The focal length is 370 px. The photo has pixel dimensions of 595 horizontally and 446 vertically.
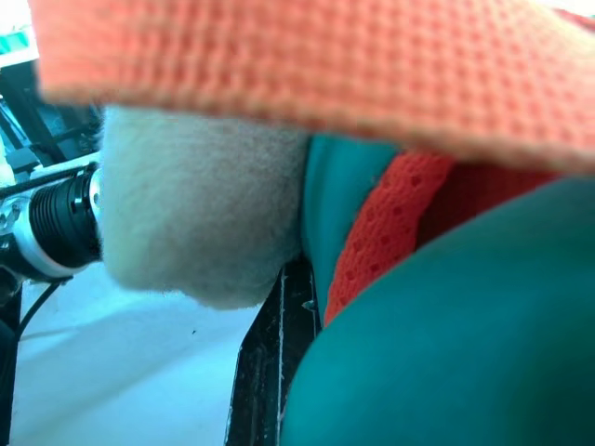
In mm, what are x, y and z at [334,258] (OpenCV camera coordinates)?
(7, 6, 63)

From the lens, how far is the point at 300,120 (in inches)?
1.40

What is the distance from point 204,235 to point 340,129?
0.04 meters

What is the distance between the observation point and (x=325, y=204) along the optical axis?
64mm

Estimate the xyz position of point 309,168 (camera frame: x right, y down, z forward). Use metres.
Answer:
(0.003, -0.010, 0.069)

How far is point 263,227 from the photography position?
0.07 m

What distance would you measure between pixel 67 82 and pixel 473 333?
0.05 m

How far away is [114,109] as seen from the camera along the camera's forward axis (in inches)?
2.53

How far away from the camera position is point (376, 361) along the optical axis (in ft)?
0.15

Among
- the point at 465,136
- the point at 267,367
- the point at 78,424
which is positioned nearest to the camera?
the point at 465,136

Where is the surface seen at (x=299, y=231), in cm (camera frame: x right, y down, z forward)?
(0.1, 0.2, 7.7)

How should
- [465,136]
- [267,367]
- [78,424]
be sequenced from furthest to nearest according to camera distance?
[78,424], [267,367], [465,136]

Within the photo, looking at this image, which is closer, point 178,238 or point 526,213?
point 526,213

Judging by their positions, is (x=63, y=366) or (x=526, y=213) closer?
(x=526, y=213)

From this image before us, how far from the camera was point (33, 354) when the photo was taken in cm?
30.4

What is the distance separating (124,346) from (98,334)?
0.102 feet

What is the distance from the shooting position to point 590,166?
34mm

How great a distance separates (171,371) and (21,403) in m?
0.11

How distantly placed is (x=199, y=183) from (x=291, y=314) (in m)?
0.03

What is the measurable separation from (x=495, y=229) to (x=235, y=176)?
0.141 feet

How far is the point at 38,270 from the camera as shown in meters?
0.24

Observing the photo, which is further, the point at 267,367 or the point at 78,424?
the point at 78,424

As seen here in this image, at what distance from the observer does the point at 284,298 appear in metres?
0.07
